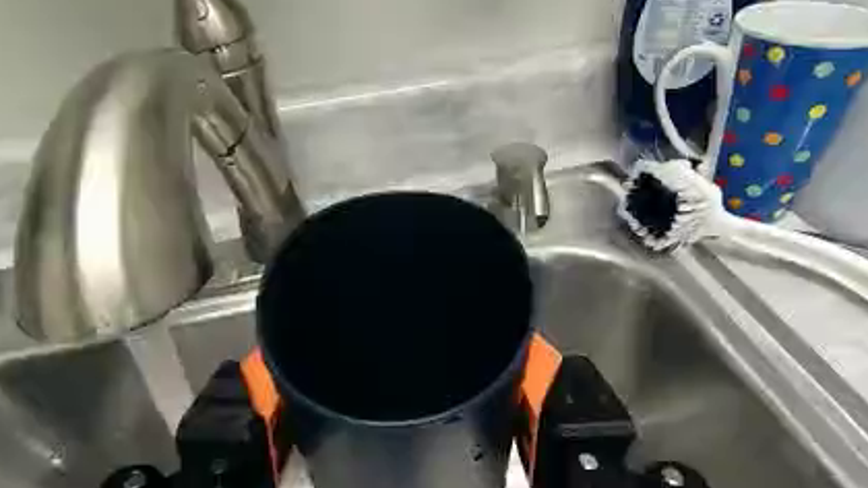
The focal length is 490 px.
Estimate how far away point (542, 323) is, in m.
0.408
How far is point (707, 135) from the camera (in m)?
0.374
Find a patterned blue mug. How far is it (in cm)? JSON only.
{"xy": [796, 63], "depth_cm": 29.2}
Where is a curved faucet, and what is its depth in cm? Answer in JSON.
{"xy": [112, 249], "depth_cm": 12.3}
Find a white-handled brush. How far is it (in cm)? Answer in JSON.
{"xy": [672, 207], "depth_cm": 33.8}
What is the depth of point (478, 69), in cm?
42.4
